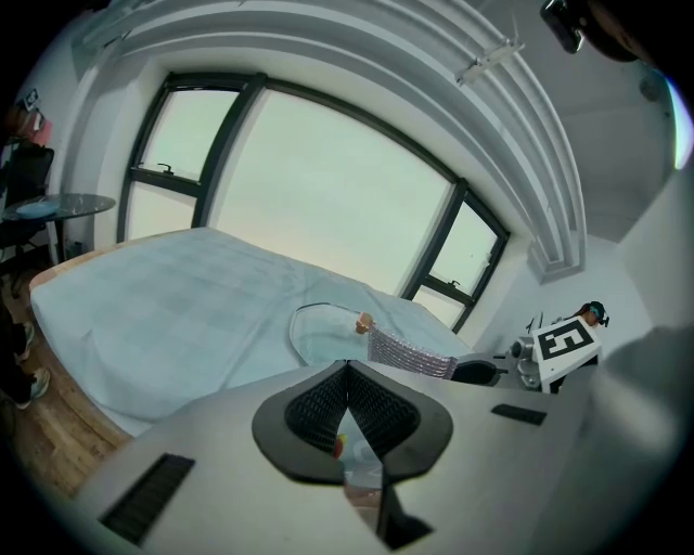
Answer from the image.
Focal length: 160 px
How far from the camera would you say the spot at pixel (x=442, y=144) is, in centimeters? ~81.1 cm
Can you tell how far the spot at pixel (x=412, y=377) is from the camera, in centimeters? ~8.1 cm
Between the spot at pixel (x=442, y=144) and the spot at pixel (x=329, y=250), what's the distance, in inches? ~42.7 in
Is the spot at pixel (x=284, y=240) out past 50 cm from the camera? yes
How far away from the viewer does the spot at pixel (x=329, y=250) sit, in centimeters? ~115.7 cm
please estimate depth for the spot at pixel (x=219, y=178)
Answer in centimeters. ~83.4 cm
